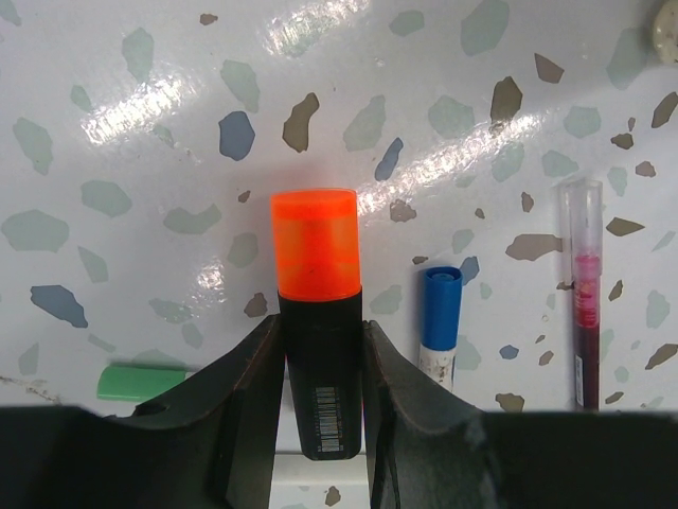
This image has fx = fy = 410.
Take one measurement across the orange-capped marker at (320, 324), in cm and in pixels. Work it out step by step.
True size ≈ 2.5 cm
Endpoints: (283, 326), (360, 322)
Size in pixels = √((360 - 283)² + (326 - 322)²) = 77 px
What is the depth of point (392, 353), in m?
0.106
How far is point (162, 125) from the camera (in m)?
0.133
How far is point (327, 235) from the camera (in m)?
0.122
